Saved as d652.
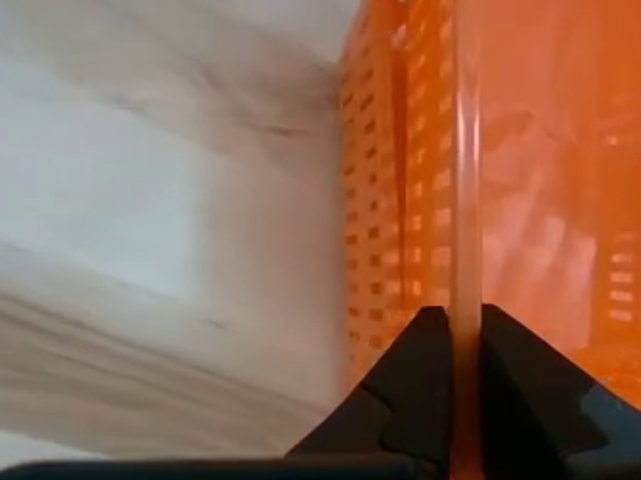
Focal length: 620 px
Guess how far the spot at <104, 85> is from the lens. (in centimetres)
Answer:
18 cm
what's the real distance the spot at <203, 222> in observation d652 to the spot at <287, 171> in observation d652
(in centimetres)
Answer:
3 cm
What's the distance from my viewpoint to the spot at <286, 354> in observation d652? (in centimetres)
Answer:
19 cm
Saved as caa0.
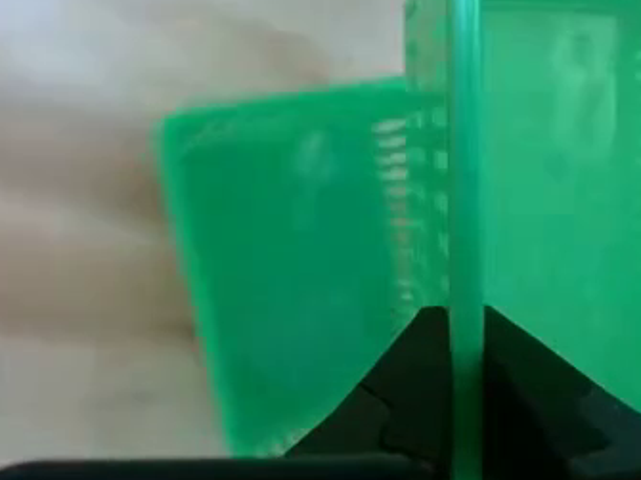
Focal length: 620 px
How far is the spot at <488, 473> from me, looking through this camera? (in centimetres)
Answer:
8 cm
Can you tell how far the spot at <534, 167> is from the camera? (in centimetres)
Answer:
17 cm
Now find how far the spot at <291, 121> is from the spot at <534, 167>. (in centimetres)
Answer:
11 cm
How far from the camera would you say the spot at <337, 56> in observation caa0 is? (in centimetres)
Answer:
26 cm
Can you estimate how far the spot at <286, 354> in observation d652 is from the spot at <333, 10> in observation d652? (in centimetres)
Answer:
11 cm
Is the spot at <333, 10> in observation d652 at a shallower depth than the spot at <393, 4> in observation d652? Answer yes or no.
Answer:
no
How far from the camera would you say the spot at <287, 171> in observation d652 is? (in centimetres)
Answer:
20 cm
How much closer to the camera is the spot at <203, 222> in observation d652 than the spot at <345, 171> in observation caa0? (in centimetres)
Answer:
7 cm
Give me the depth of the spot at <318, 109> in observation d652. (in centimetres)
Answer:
20 cm
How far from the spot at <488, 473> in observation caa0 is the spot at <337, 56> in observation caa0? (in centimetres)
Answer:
21 cm
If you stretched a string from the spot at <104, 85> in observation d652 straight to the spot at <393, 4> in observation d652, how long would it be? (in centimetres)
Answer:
8 cm
